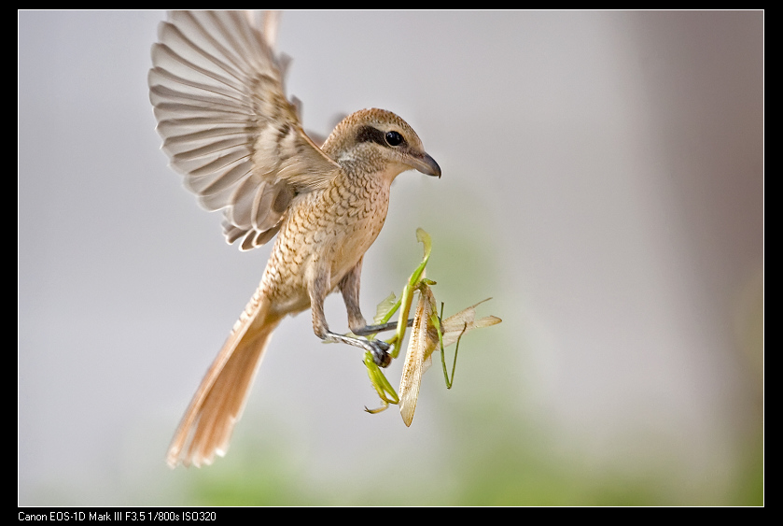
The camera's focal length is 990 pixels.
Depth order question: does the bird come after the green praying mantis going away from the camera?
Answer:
Yes
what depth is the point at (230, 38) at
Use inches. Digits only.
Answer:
16.8
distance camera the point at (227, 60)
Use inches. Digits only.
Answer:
17.1
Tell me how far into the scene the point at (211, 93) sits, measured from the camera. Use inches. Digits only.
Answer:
17.5
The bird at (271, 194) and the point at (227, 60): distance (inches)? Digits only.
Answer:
2.8
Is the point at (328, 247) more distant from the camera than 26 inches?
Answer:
No
